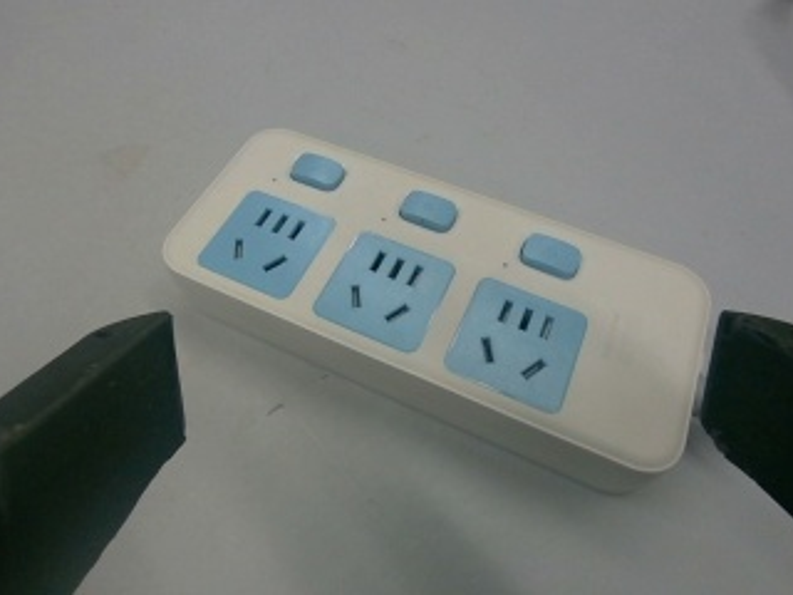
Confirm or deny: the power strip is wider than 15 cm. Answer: no
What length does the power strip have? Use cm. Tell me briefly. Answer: Maybe 16.3 cm.
